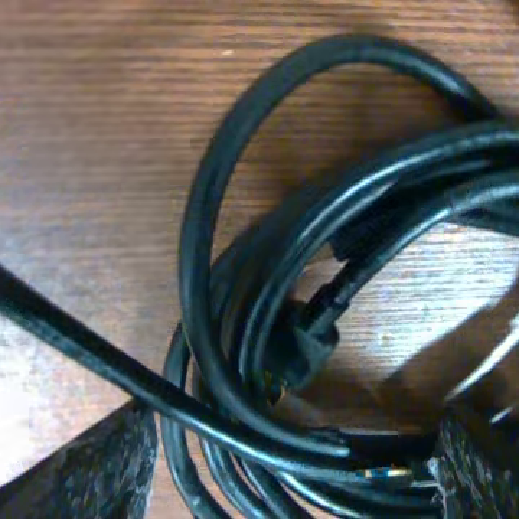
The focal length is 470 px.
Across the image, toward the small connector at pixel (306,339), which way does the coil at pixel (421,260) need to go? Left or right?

Left

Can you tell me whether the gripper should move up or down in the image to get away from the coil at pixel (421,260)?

Down

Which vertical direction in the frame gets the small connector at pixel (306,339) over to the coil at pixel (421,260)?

Up

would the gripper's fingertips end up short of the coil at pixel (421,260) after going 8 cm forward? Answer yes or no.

No

